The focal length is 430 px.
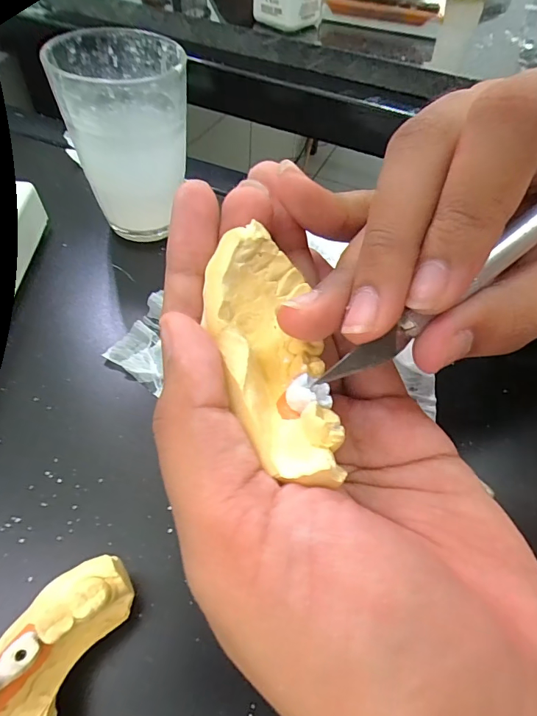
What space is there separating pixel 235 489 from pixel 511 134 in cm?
8.6

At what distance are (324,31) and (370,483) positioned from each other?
1.233 ft

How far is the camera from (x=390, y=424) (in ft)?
0.376

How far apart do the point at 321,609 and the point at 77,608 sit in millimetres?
91

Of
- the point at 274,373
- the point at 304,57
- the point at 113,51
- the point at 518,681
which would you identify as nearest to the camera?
the point at 518,681

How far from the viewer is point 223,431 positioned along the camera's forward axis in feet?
0.285

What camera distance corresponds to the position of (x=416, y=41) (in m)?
0.334

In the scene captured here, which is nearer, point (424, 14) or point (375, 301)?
point (375, 301)

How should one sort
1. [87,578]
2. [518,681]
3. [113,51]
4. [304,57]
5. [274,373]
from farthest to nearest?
[304,57] > [113,51] > [87,578] > [274,373] > [518,681]

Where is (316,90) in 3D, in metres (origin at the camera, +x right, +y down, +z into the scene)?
(0.034, -0.192, 0.306)

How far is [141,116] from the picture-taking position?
20.3cm

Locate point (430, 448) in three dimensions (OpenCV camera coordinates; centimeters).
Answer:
(4.3, 2.4, 11.3)

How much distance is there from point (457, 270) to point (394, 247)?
0.014 metres

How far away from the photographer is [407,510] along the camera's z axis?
103mm

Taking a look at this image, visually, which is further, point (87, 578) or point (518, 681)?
point (87, 578)

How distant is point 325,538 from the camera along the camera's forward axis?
0.075 metres

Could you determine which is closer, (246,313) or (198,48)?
(246,313)

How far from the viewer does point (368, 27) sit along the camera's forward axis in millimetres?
338

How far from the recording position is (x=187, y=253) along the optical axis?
11.0 cm

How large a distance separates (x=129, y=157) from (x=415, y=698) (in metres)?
0.236

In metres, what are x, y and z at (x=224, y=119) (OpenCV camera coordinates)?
(-0.035, -0.191, 0.342)

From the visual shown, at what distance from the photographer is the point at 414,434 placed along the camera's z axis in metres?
0.114

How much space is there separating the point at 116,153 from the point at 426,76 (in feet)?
0.733
